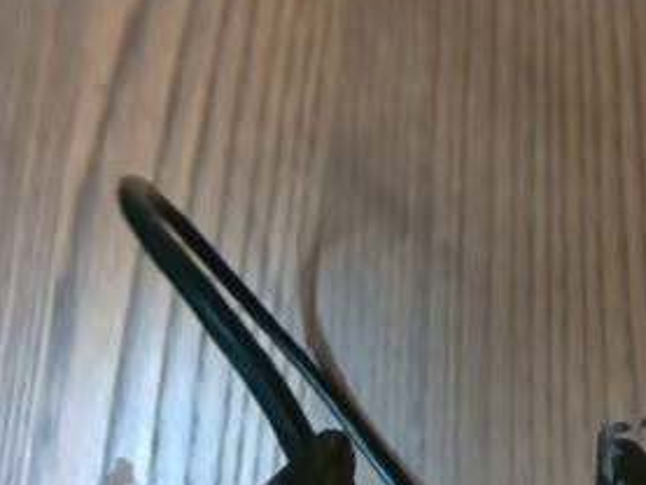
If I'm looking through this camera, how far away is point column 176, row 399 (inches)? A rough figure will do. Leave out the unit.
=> 10
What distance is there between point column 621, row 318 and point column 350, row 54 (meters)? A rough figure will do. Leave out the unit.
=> 0.12
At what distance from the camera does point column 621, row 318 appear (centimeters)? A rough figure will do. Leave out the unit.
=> 21
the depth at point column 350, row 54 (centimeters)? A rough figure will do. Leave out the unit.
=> 25
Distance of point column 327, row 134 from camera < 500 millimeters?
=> Yes.
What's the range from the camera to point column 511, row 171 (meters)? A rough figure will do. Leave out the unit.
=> 0.22
